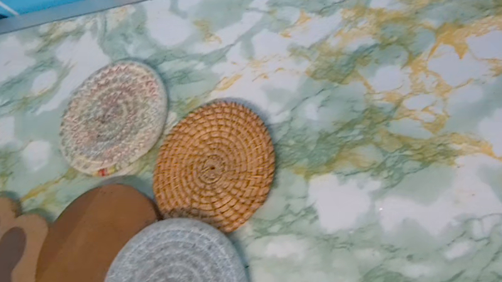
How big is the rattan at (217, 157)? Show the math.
Actual size ≈ 9.3 cm
Endpoints: (201, 219), (233, 102)
Size in pixels = √((233 − 201)² + (219 − 102)²) = 121 px
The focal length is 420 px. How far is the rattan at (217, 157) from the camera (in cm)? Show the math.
Distance from the camera = focal length × actual size ÷ size in pixels = 420 × 9.3 ÷ 121 = 32.3 cm
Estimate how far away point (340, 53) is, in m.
0.358
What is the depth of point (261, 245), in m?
0.308
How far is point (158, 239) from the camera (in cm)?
31.3
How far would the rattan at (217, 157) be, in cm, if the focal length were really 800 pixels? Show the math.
Distance from the camera = focal length × actual size ÷ size in pixels = 800 × 9.3 ÷ 121 = 61.5 cm
